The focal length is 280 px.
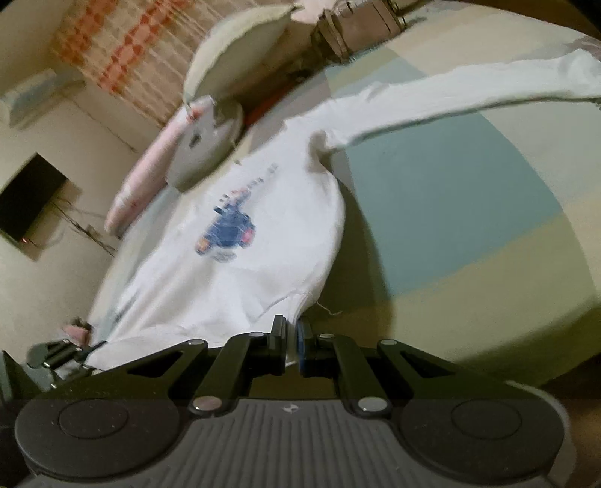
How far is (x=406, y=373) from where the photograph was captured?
0.067m

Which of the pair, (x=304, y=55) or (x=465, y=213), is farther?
(x=304, y=55)

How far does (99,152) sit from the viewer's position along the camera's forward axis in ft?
6.888

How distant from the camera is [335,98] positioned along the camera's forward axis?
48.7 centimetres

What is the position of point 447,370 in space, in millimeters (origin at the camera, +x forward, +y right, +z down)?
(66, 45, 32)

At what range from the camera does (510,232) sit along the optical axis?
6.20 inches

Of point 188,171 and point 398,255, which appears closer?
point 398,255

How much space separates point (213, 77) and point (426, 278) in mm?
766

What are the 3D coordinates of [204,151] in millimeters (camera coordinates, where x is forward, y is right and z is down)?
(735, -244, -302)

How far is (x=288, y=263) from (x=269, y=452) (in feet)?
0.797

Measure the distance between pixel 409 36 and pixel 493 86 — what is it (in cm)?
38.9

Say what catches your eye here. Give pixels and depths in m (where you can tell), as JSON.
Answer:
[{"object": "bed sheet", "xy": [469, 207], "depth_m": 0.192}, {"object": "sweatshirt", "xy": [225, 293]}]

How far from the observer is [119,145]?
232.2 centimetres

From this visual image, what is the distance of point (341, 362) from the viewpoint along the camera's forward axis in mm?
78

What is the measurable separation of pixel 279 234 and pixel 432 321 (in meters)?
0.204

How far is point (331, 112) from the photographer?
441mm

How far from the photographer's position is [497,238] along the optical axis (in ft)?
0.539

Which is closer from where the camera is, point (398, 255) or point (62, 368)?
point (398, 255)
